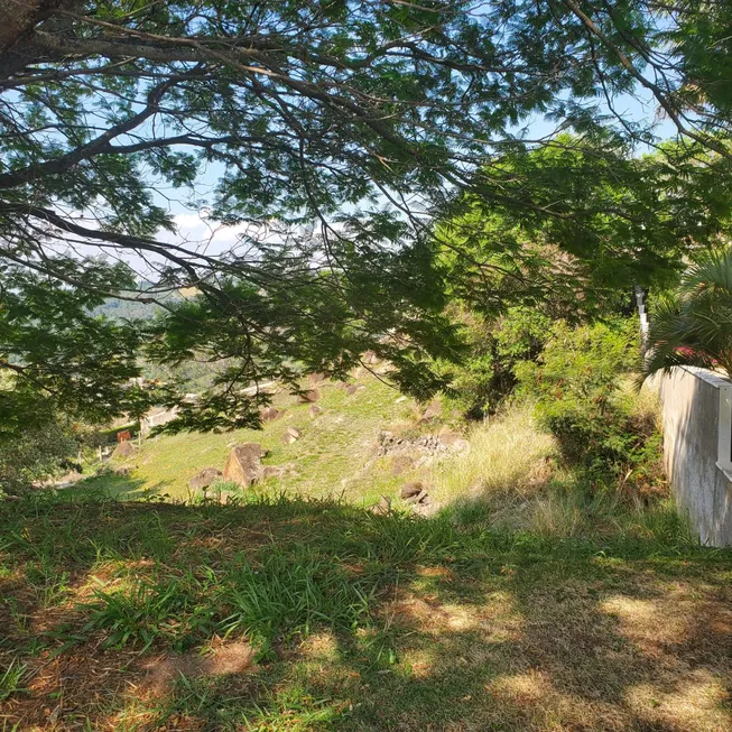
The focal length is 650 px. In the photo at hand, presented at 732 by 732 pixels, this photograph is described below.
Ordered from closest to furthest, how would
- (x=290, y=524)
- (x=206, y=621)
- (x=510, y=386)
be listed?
(x=206, y=621) → (x=290, y=524) → (x=510, y=386)

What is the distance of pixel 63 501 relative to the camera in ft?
17.8

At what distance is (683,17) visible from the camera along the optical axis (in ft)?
14.5

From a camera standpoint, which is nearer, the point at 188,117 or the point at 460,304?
the point at 188,117

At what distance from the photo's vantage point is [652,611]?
3389 mm

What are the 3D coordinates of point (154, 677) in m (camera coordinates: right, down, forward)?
(-0.94, 1.38, 2.88)

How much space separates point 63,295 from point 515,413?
441 inches

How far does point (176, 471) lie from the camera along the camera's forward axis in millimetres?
26047

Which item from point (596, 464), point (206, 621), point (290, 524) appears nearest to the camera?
point (206, 621)

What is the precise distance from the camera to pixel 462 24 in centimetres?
488

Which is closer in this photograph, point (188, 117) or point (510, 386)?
point (188, 117)

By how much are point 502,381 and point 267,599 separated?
14.6m

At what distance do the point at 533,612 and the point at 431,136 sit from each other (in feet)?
11.6

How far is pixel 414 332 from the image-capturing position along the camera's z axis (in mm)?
6223

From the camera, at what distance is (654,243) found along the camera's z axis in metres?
5.38

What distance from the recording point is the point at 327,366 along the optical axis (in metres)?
6.76

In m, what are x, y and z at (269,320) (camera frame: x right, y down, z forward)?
(-0.93, -0.45, 6.30)

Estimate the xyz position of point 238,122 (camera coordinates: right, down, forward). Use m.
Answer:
(-1.14, -2.16, 5.79)

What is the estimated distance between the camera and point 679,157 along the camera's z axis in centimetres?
511

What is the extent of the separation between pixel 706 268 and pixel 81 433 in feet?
77.6

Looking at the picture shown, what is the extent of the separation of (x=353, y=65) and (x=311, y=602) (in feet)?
11.8

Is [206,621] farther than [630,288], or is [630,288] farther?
[630,288]

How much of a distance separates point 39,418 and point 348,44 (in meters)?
5.43
